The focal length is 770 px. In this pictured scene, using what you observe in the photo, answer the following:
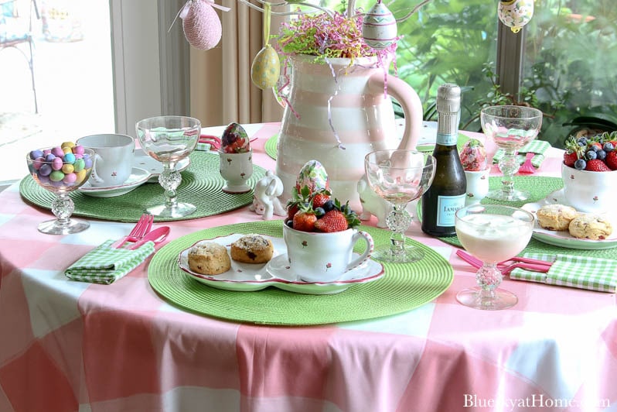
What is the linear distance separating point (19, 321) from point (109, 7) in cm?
290

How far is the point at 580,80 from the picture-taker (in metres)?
3.55

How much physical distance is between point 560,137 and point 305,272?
9.11ft

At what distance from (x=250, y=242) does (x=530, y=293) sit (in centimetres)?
48

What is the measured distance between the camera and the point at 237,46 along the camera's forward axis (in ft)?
11.8

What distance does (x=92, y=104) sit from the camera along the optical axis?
4.17 m

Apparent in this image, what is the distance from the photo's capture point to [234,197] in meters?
1.74

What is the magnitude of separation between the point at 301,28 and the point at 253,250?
1.70 ft

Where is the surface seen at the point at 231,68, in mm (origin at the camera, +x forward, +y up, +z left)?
(3616, 644, 361)

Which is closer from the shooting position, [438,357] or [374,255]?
[438,357]

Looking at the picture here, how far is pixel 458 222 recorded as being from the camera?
1.23 meters

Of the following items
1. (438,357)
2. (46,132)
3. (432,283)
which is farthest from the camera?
(46,132)

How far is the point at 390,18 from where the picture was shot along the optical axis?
1.39 metres

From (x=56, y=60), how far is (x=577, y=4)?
2.56 m

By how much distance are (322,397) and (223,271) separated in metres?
0.30

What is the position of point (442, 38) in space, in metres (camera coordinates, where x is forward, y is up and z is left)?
(3.77, 0.82, -0.66)

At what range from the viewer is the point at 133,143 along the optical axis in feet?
5.82

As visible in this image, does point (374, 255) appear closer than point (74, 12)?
Yes

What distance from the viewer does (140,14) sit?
3866 millimetres

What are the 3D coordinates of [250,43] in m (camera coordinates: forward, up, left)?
(3.61, 0.76, 0.27)

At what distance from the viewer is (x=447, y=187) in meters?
1.46

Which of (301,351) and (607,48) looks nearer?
(301,351)

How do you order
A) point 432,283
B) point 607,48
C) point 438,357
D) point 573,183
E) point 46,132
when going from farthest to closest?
point 46,132 > point 607,48 > point 573,183 > point 432,283 > point 438,357
